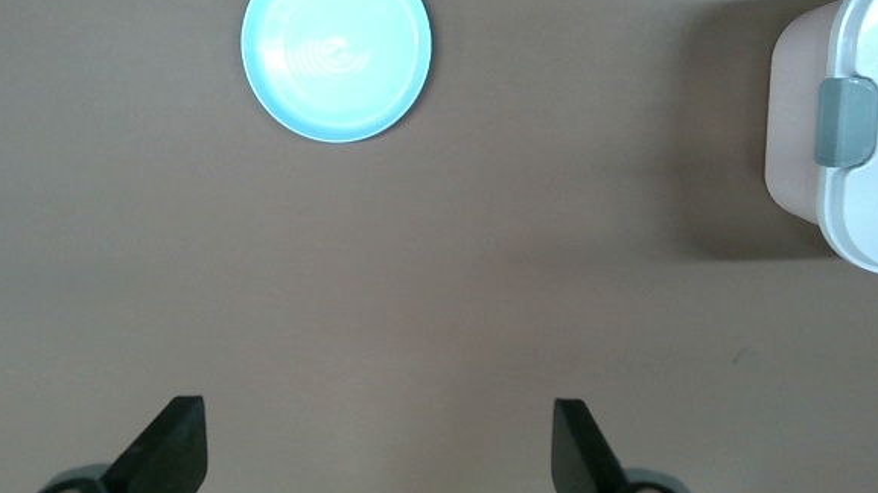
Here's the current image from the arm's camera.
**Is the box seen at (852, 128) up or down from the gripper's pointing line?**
up

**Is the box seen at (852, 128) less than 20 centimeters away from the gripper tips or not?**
nope

